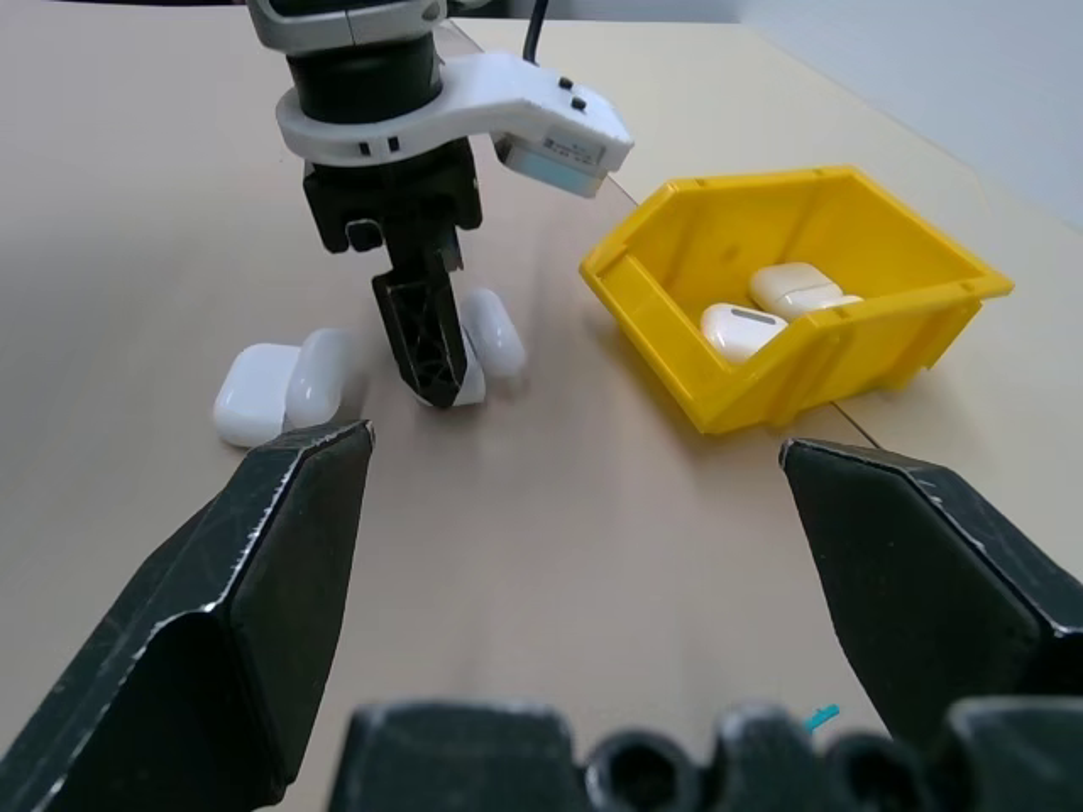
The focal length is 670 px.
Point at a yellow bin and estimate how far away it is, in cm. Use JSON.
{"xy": [689, 249], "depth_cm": 34.4}
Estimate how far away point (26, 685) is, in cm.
18.9
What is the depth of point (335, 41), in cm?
18.6
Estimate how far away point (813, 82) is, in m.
0.700
